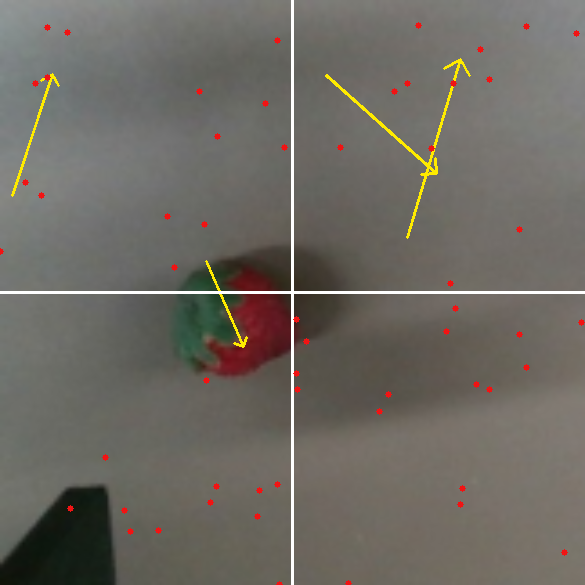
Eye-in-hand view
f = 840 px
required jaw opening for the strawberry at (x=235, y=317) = 32 mm
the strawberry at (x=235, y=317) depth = 223 mm
